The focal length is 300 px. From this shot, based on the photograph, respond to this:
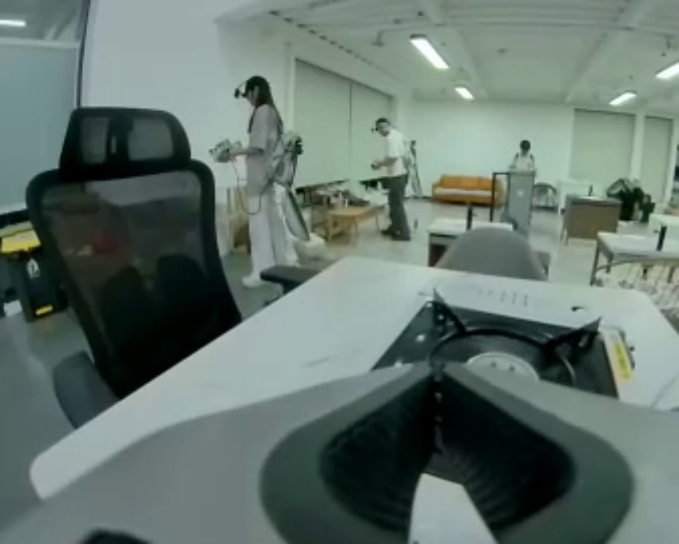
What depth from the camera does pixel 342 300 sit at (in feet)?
1.883

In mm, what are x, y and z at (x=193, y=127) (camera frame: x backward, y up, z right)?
(-2717, 1290, -1447)

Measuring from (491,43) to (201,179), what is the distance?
4013mm

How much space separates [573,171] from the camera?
401.5 centimetres

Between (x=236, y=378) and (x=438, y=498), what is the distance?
0.273 metres

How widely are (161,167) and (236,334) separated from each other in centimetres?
61.3

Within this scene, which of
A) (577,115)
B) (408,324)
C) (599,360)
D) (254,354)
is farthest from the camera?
(577,115)

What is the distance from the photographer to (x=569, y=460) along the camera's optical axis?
4.9 cm

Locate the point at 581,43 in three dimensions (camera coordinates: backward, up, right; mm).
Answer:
(-2203, 2774, 2772)

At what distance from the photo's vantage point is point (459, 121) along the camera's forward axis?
4694mm

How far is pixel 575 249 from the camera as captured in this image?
3.286 metres

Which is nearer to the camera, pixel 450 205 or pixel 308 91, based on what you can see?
pixel 308 91

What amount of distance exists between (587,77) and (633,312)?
5000 mm

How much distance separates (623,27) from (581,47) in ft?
3.513

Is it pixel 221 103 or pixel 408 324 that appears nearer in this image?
pixel 408 324

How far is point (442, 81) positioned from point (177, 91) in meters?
4.094

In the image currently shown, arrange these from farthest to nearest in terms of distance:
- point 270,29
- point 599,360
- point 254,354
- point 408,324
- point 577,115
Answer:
point 577,115, point 270,29, point 254,354, point 408,324, point 599,360

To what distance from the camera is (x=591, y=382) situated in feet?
0.661

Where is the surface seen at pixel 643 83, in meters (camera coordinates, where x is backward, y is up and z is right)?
(-2.544, 2.896, 4.596)

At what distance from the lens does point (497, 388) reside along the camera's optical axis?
0.270 feet

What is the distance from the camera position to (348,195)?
4781 mm

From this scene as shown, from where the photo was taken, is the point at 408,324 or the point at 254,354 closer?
the point at 408,324

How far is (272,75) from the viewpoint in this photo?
3238 mm
